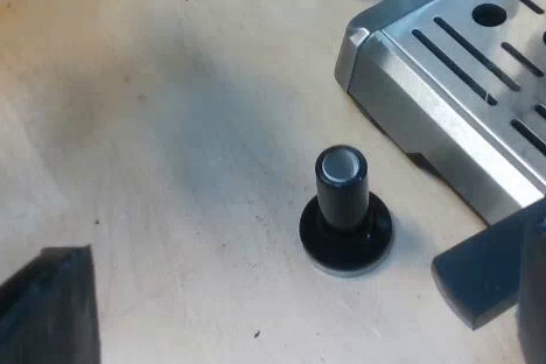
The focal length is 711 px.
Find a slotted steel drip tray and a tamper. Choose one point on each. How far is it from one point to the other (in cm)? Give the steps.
Slotted steel drip tray: pixel (461, 52), depth ≈ 38.5 cm
Tamper: pixel (345, 210), depth ≈ 34.7 cm
Gap across the image ≈ 10.4 cm
Depth gap = 38.5 − 34.7 = 3.8 cm
Straight-line distance = √(gap across the image² + depth gap²) = √(10.4² + 3.8²) = 11.1 cm
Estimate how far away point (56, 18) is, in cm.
51.5
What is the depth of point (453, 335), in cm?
35.0
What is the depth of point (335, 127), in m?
0.432
